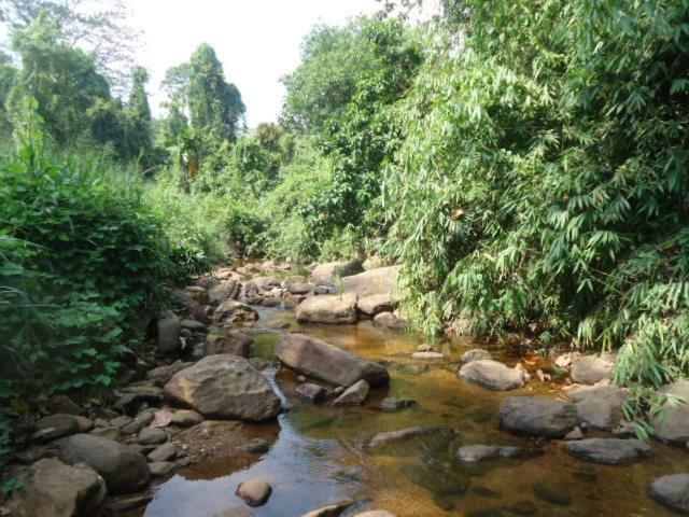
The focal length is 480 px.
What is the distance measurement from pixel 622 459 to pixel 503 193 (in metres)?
3.25

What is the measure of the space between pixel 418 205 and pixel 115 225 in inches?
140

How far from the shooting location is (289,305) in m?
9.63

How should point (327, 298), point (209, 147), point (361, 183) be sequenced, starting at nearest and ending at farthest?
point (327, 298) < point (361, 183) < point (209, 147)

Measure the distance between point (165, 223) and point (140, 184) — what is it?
0.65 metres

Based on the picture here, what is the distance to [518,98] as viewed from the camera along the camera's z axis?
218 inches

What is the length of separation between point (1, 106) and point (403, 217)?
2299 cm

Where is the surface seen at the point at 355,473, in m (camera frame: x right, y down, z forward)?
(0.08, 1.56, 3.51)

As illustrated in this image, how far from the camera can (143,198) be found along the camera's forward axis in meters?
7.10

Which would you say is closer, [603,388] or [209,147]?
[603,388]

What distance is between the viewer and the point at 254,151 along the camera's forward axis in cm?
2080

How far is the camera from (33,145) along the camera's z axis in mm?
4926

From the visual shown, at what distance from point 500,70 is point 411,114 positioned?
215 cm

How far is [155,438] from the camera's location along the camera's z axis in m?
3.75

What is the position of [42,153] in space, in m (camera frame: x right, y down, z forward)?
(-3.00, -1.04, 4.81)

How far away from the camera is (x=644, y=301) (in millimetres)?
4289

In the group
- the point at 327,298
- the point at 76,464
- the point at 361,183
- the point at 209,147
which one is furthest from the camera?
the point at 209,147

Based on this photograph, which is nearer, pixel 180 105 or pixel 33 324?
pixel 33 324

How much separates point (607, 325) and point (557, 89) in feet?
9.05

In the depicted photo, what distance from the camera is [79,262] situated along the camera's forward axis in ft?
14.6

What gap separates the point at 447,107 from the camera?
5.61 meters

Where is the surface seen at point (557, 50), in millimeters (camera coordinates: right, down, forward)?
(2528, -2477, 5762)

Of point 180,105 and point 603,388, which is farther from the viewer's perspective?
point 180,105
